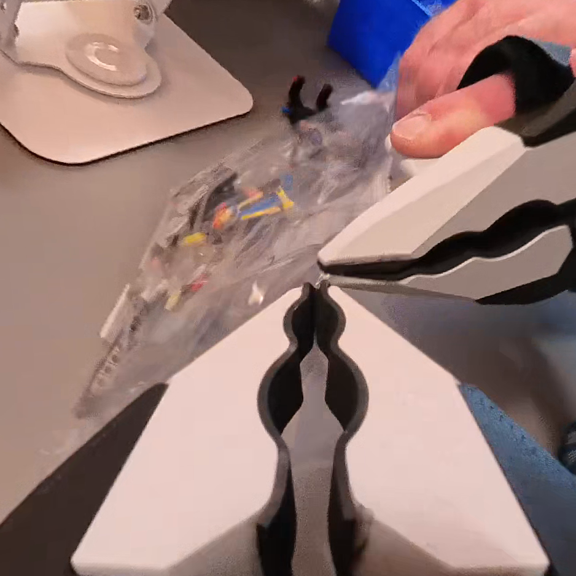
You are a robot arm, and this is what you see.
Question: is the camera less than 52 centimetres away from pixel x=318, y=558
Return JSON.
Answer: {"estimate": true}

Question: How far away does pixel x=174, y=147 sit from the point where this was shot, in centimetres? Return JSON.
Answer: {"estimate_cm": 41.8}

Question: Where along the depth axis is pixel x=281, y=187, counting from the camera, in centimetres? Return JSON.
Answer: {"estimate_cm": 19.5}

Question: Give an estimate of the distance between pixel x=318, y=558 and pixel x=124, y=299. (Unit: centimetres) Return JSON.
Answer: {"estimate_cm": 18.9}

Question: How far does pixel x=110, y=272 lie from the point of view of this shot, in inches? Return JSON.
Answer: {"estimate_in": 12.6}

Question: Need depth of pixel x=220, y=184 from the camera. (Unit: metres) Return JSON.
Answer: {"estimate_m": 0.238}

